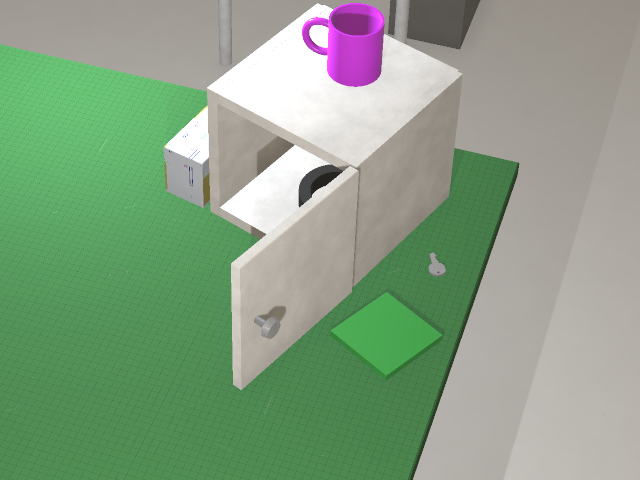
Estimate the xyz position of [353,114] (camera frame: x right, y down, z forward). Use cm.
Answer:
(4.3, -16.0, 209.8)

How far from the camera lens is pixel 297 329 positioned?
2100mm

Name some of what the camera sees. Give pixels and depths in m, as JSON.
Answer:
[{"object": "tile", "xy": [386, 335], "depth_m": 2.116}, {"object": "key", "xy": [436, 266], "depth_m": 2.215}]

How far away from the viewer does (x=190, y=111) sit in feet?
7.984

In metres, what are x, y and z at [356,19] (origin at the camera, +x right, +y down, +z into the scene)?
(0.048, -0.288, 2.146)

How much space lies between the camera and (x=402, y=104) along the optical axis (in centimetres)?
211.5

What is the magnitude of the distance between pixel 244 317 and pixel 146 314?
0.224 metres

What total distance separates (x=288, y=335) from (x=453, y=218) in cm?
33.8

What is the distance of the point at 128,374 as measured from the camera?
2.071m

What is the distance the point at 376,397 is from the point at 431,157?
13.82 inches

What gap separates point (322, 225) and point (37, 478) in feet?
1.504

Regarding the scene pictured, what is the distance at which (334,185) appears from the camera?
200.3 centimetres

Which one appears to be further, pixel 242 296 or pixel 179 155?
pixel 179 155

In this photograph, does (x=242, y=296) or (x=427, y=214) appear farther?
(x=427, y=214)

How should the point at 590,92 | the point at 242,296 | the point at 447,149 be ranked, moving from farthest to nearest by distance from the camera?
1. the point at 590,92
2. the point at 447,149
3. the point at 242,296

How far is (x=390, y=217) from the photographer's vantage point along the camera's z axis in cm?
218.4

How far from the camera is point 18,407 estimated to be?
6.656 feet

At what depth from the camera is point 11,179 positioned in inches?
91.31
